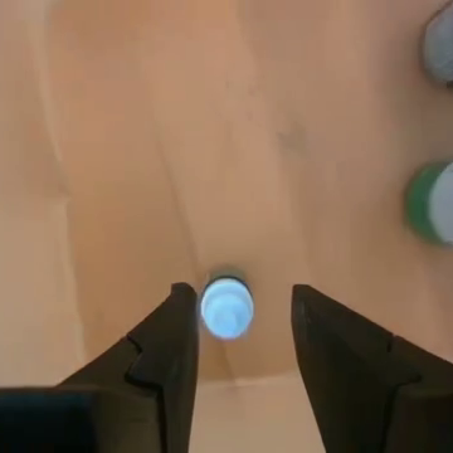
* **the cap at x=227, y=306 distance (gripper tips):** 0.2 inches
